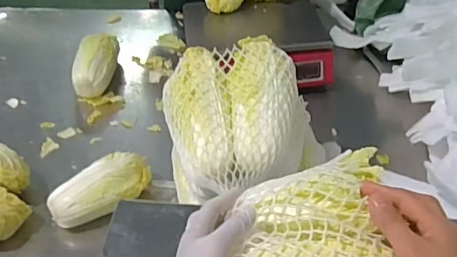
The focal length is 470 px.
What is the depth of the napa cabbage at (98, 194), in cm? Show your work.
Opposite edges: (51, 216), (145, 161)
True size ≈ 17.6 cm
Size in the image = √((145 − 51)² + (216 − 161)²) = 109 px
Distance = focal length × true size / size in the image = 470 × 17.6 / 109 = 75.9 cm
